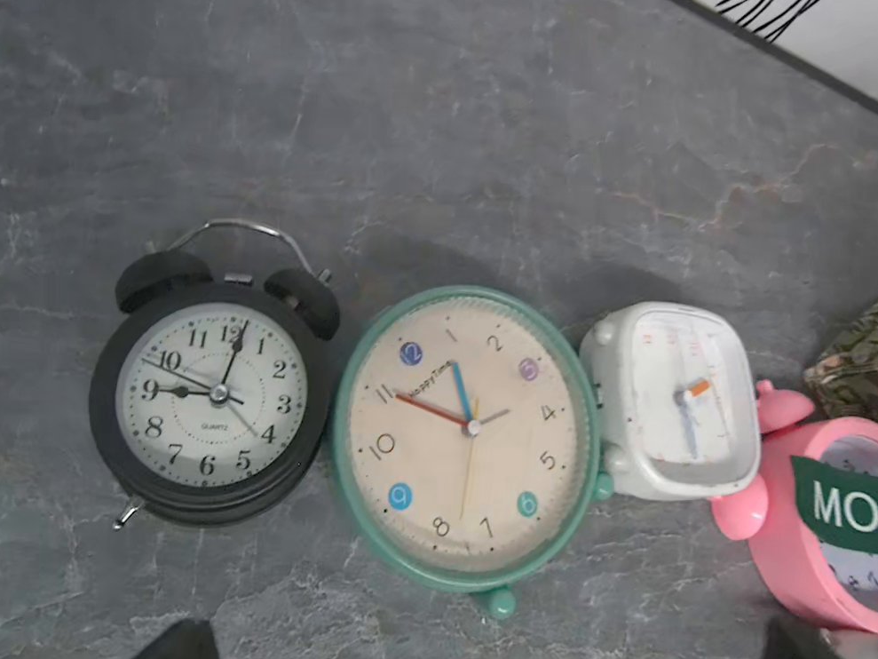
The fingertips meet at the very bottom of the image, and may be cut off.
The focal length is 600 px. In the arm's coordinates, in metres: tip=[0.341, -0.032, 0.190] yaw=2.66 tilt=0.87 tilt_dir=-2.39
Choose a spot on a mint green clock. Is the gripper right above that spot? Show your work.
Mint green clock: at (465, 434)
Where the gripper would land: (335, 571)
Gap right in the picture ≈ 0.049 m
Gap up in the picture ≈ 0.053 m
Picture right, in the arm's axes = (cos(yaw), sin(yaw)) = (cos(2.66), sin(2.66)) = (-0.886, 0.463)
Picture up, in the arm's axes = (-sin(yaw), cos(yaw)) = (-0.463, -0.886)
Move = gap right × picture right + gap up × picture up = 0.049 × (-0.886, 0.463) + 0.053 × (-0.463, -0.886) = (-0.068, -0.024) m
Goal = tip + move = (0.341, -0.032) + (-0.068, -0.024) = (0.273, -0.056) m
Length of the move = √((-0.068)² + (-0.024)²) = 0.072 m
Lined up (within 0.02 m)? 0.072 ≥ 0.02, so no
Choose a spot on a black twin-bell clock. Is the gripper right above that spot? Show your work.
Black twin-bell clock: at (214, 404)
Where the gripper would land: (335, 571)
Gap right in the picture ≈ -0.054 m
Gap up in the picture ≈ 0.059 m
Picture right, in the arm's axes = (cos(yaw), sin(yaw)) = (cos(2.66), sin(2.66)) = (-0.886, 0.463)
Picture up, in the arm's axes = (-sin(yaw), cos(yaw)) = (-0.463, -0.886)
Move = gap right × picture right + gap up × picture up = -0.054 × (-0.886, 0.463) + 0.059 × (-0.463, -0.886) = (0.021, -0.077) m
Goal = tip + move = (0.341, -0.032) + (0.021, -0.077) = (0.362, -0.109) m
Length of the move = √(0.021² + (-0.077)²) = 0.080 m
Lined up (within 0.02 m)? 0.080 ≥ 0.02, so no
